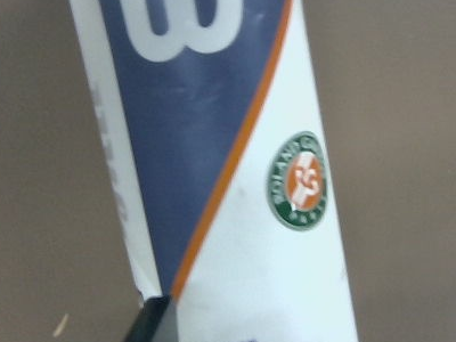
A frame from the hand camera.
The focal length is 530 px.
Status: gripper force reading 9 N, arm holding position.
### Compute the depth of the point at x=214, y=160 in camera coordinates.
around 6.1 in

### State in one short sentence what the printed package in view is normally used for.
It is normally used to hold and protect a product.

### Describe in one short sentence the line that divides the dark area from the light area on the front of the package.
It is an orange stripe running diagonally across the front.

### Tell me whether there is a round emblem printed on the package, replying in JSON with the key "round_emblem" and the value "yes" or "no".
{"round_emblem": "yes"}

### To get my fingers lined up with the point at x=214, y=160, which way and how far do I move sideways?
1.4 in to the left

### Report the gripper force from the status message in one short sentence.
The gripper force is 9 N.

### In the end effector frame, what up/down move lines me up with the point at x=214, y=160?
1.7 in up

